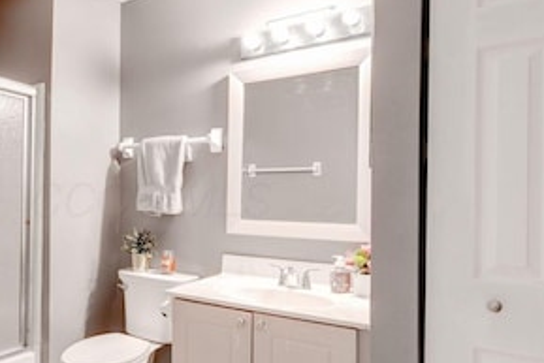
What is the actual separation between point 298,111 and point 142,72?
986mm

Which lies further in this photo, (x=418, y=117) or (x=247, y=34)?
(x=247, y=34)

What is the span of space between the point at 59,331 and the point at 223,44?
69.5 inches

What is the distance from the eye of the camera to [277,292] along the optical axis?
1960mm

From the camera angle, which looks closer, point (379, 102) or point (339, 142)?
point (379, 102)

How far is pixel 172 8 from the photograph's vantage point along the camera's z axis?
8.04ft

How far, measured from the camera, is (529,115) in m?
1.30

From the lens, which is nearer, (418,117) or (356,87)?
(418,117)

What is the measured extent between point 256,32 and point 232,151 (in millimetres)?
592

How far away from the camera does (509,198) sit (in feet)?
4.27

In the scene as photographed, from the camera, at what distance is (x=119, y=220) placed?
99.5 inches

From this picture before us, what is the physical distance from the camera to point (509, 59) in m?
1.32

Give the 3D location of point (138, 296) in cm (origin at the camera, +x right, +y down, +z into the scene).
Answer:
(-74, 62, 221)

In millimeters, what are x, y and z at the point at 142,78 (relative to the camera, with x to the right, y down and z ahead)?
(-801, -616, 2501)

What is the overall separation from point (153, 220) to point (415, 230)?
154 cm

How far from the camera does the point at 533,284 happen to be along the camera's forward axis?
1.28 meters

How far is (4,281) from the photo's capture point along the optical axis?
1920 millimetres

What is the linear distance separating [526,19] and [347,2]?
97 cm

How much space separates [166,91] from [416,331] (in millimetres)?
1758

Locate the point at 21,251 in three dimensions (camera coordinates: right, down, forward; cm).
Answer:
(-133, 37, 202)

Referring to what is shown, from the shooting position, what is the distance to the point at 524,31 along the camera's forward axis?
131 centimetres
